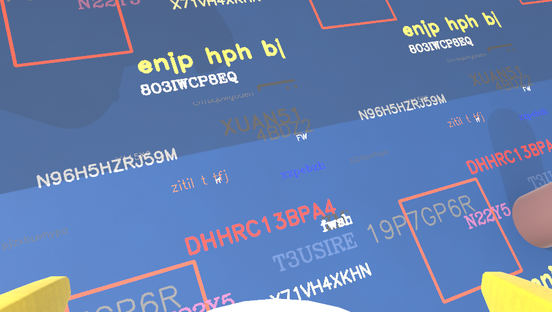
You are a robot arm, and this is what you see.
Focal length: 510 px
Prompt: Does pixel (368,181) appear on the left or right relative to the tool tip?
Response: From what I can see, right.

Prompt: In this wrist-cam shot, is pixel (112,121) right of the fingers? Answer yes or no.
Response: No.

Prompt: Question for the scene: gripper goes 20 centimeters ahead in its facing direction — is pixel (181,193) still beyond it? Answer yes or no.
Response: No.

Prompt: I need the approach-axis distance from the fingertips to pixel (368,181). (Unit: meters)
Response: Roughly 0.156 meters.

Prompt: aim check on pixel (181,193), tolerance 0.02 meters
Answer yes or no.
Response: No.

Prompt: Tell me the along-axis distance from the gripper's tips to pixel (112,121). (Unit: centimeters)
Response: Around 13.9 centimeters forward.

